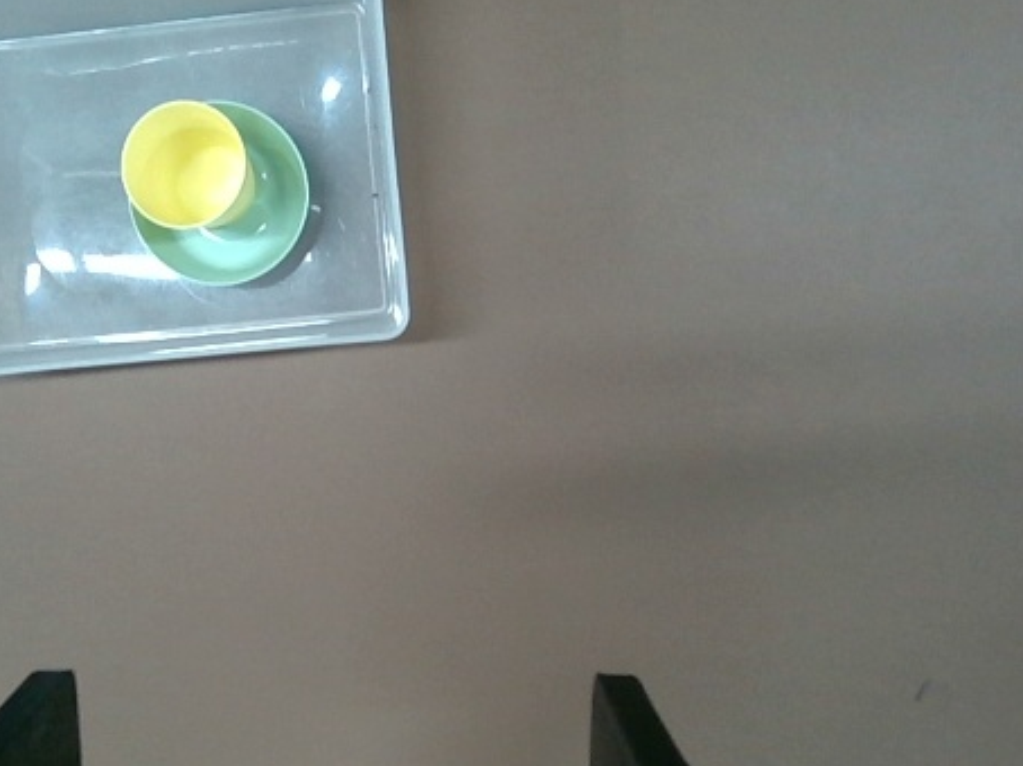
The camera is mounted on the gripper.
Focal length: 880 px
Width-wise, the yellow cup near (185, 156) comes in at 3.0 inches.
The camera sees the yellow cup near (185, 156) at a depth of 21.5 inches.
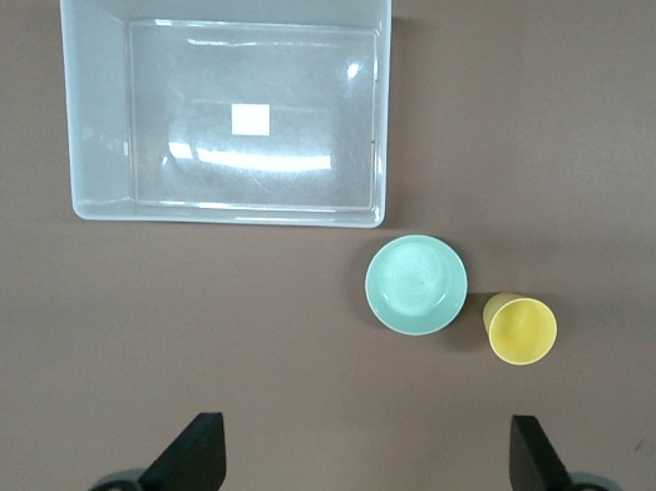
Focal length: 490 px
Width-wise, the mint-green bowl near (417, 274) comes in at 4.8 inches.
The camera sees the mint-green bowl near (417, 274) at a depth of 24.0 inches.
